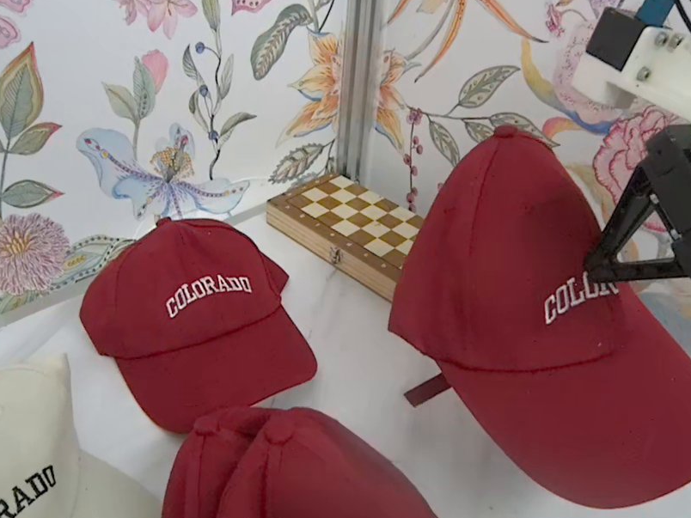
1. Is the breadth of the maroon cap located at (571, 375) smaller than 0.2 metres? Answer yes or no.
Yes
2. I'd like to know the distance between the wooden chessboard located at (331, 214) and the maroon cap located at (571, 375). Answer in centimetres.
Approximately 39.9 centimetres.
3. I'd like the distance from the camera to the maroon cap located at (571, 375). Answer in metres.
Roughly 0.345 metres.
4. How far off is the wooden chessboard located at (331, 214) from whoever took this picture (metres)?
0.700 metres, roughly.
